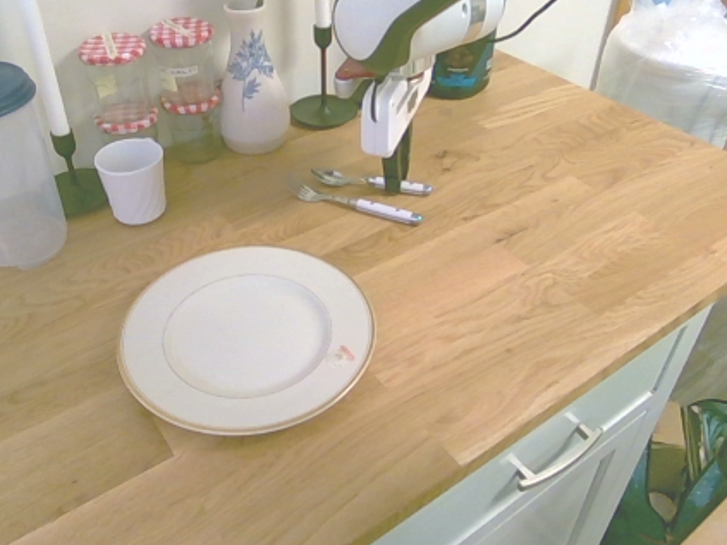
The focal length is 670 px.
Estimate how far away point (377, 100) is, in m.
0.743
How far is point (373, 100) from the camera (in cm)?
73.4
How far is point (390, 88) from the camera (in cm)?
75.6
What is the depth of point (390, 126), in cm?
76.1
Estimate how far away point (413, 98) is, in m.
0.836
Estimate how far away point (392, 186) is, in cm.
88.3
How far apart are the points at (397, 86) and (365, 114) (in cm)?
5.1
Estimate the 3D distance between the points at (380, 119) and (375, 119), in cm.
0.6
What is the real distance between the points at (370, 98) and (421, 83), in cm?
15.9
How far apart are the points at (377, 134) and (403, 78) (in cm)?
7.8
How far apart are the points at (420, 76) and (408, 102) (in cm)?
3.5
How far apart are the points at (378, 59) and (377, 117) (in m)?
0.126
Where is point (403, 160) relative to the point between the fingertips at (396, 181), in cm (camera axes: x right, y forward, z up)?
0.9, 0.0, 2.8
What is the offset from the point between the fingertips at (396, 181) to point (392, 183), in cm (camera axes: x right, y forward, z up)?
-0.8, -3.1, -0.4
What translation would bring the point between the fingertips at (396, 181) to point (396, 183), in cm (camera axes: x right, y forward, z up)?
-0.4, -3.3, -0.4
